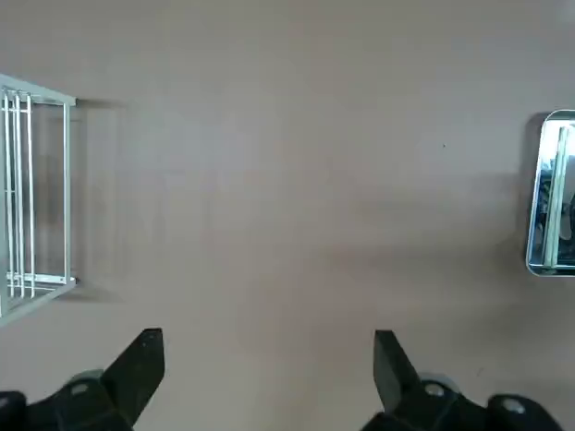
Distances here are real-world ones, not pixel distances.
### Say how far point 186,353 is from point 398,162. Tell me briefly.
That's roughly 48.3 centimeters.

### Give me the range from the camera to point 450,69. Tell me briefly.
Maybe 55.8 centimeters.

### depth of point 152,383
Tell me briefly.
Approximately 12.9 centimeters.

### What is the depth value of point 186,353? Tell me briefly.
Looks like 62.0 centimeters.

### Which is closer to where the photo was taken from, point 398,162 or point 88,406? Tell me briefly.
Point 88,406 is closer.

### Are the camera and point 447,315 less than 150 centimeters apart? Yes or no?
Yes.

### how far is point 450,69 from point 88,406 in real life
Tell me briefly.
The distance is about 62.5 centimeters.

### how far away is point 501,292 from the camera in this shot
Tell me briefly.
Roughly 59.5 centimeters from the viewpoint.

